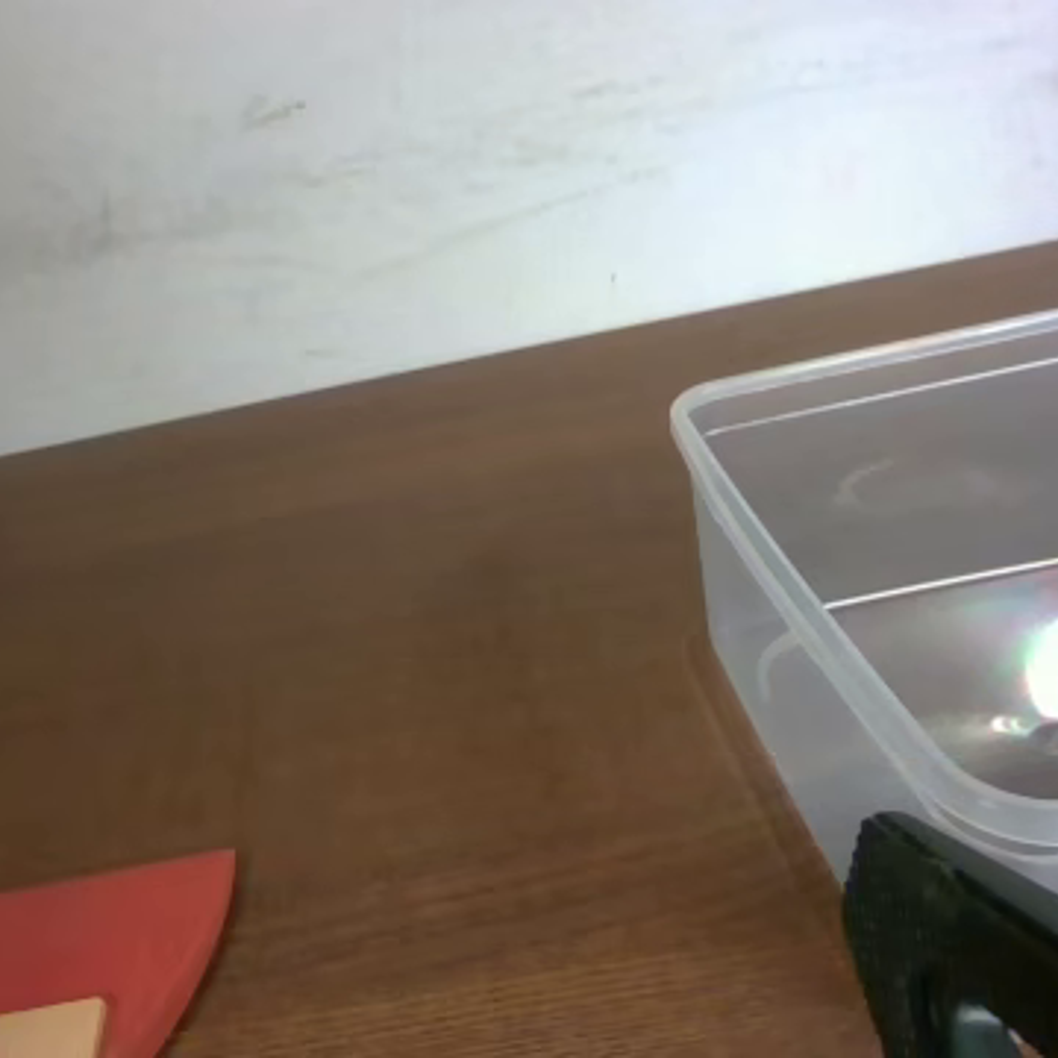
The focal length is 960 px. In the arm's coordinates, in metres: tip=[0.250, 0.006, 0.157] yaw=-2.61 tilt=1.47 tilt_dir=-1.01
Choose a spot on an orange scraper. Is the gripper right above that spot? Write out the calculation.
Orange scraper: at (77, 956)
Where the gripper would land: below the picture
Gap right in the picture ≈ -0.128 m
Gap up in the picture ≈ 0.106 m
Picture right, in the arm's axes = (cos(yaw), sin(yaw)) = (cos(-2.61), sin(-2.61)) = (-0.862, -0.507)
Picture up, in the arm's axes = (-sin(yaw), cos(yaw)) = (0.507, -0.862)
Move = gap right · picture right + gap up · picture up = -0.128 · (-0.862, -0.507) + 0.106 · (0.507, -0.862) = (0.164, -0.026) m
Goal = tip + move = (0.250, 0.006) + (0.164, -0.026) = (0.414, -0.020) m
Distance to move = √(0.164² + (-0.026)²) = 0.166 m
Lined up (within 0.02 m)? 0.166 ≥ 0.02, so no
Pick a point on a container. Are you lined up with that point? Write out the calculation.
Container: at (1018, 504)
Where the gripper would land: below the picture
Gap right in the picture ≈ 0.196 m
Gap up in the picture ≈ 0.229 m
Picture right, in the arm's axes = (cos(yaw), sin(yaw)) = (cos(-2.61), sin(-2.61)) = (-0.862, -0.507)
Picture up, in the arm's axes = (-sin(yaw), cos(yaw)) = (0.507, -0.862)
Move = gap right · picture right + gap up · picture up = 0.196 · (-0.862, -0.507) + 0.229 · (0.507, -0.862) = (-0.053, -0.297) m
Goal = tip + move = (0.250, 0.006) + (-0.053, -0.297) = (0.197, -0.291) m
Distance to move = √((-0.053)² + (-0.297)²) = 0.302 m
Lined up (within 0.02 m)? 0.302 ≥ 0.02, so no
